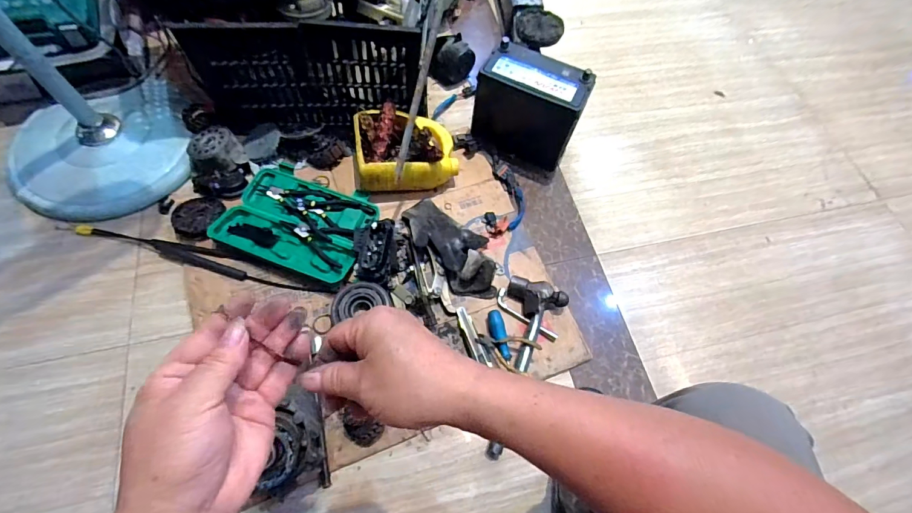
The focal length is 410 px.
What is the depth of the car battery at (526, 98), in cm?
95.1
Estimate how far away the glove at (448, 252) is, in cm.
84.8
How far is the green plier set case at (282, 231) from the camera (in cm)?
86.3
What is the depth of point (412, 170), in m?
0.852
